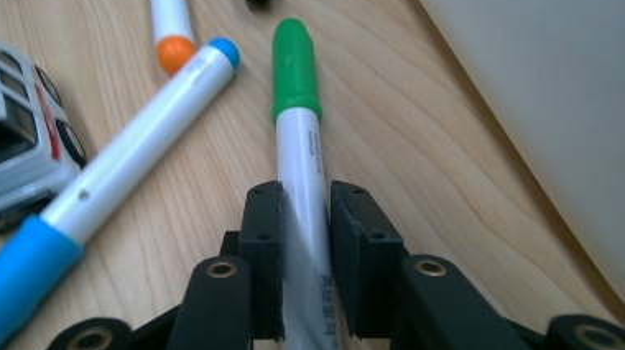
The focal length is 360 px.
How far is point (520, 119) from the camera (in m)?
0.113
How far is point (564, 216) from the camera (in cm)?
10.6
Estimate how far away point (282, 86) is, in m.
0.111
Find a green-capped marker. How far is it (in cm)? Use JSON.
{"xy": [291, 45], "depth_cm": 12.3}
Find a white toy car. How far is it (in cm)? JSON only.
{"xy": [5, 151], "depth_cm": 9.5}
